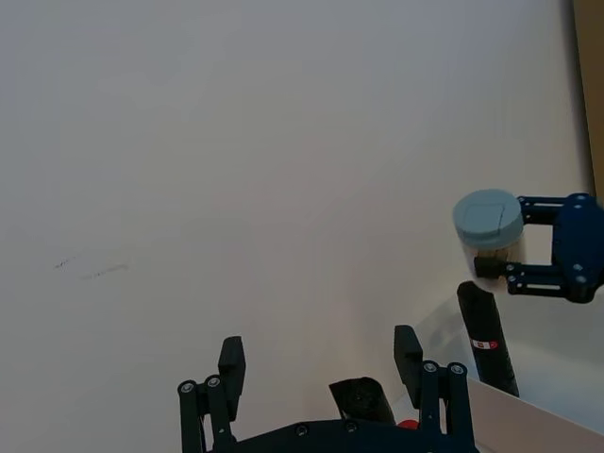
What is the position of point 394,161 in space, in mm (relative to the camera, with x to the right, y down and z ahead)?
(127, -83, 523)

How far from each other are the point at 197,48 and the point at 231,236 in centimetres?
20.4

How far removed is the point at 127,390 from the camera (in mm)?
373

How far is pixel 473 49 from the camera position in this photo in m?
0.588

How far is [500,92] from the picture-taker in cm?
62.7

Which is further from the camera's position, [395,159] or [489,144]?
[489,144]

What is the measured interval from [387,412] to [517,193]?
1.641 feet

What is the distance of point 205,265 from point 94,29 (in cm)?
25.2

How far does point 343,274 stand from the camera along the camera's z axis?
0.491 meters

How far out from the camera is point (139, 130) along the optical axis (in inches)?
14.50

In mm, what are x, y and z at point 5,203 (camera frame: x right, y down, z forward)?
(-260, -15, 321)

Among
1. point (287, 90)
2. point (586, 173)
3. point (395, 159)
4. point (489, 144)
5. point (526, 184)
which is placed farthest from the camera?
point (586, 173)

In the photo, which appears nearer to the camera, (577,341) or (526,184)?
(577,341)

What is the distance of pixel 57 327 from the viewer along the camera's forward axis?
0.343m

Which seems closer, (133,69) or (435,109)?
(133,69)

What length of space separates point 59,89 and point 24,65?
0.031 metres

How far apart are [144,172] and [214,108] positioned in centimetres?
10.1

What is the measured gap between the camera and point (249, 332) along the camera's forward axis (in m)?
0.433

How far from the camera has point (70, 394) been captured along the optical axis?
35.0cm

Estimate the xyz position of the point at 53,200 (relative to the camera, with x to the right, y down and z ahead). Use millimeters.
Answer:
(-229, -19, 337)

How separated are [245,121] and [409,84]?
255 millimetres

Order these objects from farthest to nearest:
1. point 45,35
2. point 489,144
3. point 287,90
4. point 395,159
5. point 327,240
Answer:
point 489,144
point 395,159
point 327,240
point 287,90
point 45,35

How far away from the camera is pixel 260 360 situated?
0.441m
